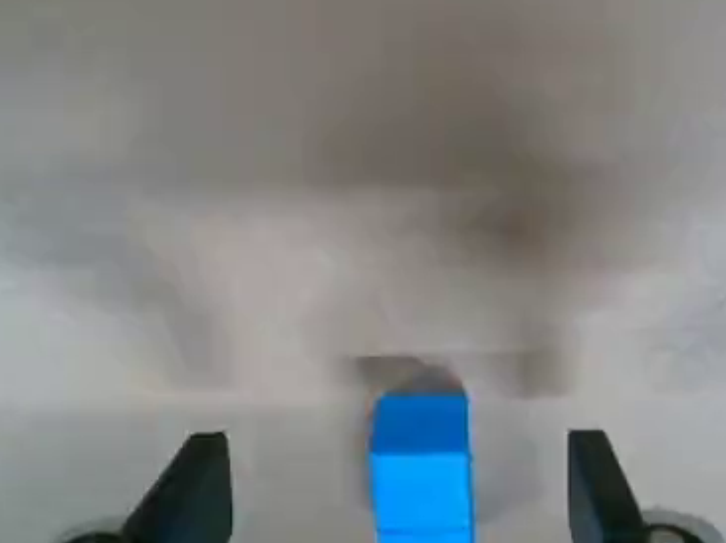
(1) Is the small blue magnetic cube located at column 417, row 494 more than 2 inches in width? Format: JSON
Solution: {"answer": false}
